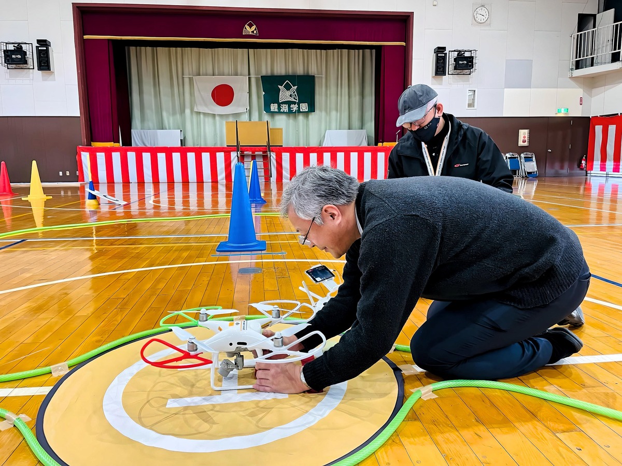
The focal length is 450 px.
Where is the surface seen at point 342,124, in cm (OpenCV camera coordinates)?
(112, -383, 1584)

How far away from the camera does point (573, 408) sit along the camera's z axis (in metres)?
1.52

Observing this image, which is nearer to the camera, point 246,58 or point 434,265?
point 434,265

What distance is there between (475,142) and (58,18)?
511 inches

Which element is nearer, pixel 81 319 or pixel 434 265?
pixel 434 265

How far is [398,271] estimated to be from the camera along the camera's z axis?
1.26m

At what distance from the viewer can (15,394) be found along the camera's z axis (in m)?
1.63

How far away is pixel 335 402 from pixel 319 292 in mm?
1278

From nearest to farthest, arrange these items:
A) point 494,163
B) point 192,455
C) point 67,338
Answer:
point 192,455
point 67,338
point 494,163

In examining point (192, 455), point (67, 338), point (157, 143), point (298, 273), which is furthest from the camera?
point (157, 143)

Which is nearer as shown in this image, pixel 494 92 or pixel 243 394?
pixel 243 394

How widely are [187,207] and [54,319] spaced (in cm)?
455

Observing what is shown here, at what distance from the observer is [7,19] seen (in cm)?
1173

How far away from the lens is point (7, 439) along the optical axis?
1.37 m

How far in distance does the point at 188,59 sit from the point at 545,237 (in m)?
15.5

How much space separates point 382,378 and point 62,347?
1414mm

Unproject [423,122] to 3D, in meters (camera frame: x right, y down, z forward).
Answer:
(0.63, -0.62, 2.53)

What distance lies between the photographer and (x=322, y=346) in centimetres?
162

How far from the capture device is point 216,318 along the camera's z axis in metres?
2.37

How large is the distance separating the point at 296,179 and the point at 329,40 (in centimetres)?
1246

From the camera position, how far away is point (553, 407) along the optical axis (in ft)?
5.04

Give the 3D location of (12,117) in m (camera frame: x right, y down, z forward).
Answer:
(-7.98, -3.09, 12.09)

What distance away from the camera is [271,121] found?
15.7 metres
